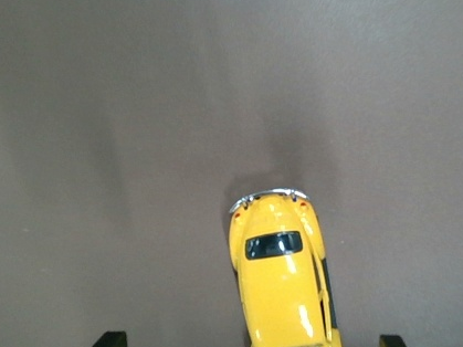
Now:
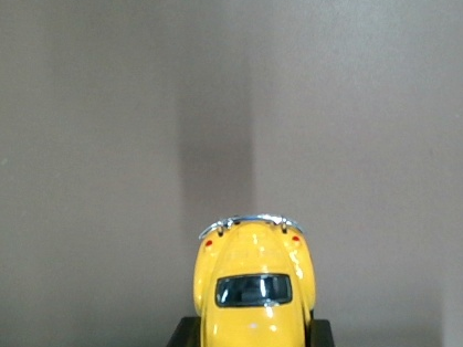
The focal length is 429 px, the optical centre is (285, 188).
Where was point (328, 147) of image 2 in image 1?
[354, 128]
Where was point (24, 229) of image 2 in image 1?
out of view
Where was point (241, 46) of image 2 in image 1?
[215, 22]
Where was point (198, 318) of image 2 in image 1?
on the gripper
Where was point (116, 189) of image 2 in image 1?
[95, 236]
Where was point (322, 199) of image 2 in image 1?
[359, 198]
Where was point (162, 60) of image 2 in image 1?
[119, 61]
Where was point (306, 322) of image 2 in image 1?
on the gripper
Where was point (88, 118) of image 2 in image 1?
[44, 154]
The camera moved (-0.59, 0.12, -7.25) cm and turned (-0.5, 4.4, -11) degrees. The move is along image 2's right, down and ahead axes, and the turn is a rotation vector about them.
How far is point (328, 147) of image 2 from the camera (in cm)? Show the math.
In image 1: (354, 128)
Lens distortion: small
Corrected for the turn = (354, 128) rotated by (0.5, -4.4, 11) degrees = (331, 136)
Shift in y = 136 - 147 = -11 px
Pixels from centre = 136 - 188 = -52 px
Depth = (focal length * move down - pixels from centre * move ahead) / shift = (429 * 0.12 - (-52) * (-7.25)) / (-11) = (51.48 - 377) / (-11) = -325.52 / (-11) = 29.6 cm
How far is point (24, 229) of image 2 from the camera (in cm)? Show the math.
In image 1: out of view, so can't triangulate
Depth ~ 29.1 cm
